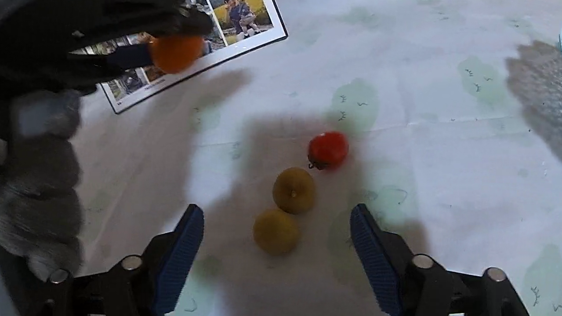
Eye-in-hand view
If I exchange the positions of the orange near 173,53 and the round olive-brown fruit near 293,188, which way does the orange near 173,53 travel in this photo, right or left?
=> Right
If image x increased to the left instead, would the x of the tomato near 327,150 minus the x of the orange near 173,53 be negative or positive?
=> Negative
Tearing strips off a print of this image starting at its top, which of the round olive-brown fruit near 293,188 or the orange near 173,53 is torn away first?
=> The orange
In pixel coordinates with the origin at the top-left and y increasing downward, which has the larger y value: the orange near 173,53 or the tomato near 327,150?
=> The tomato
